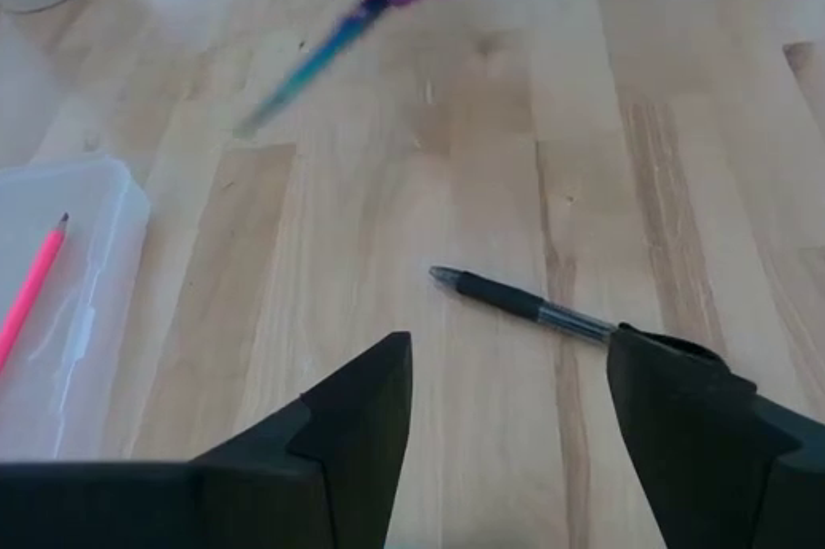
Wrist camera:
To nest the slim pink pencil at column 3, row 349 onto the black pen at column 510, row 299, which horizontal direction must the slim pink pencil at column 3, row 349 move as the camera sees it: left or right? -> right
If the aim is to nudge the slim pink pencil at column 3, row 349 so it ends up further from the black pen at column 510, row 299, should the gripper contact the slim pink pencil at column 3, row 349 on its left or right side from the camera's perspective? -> right
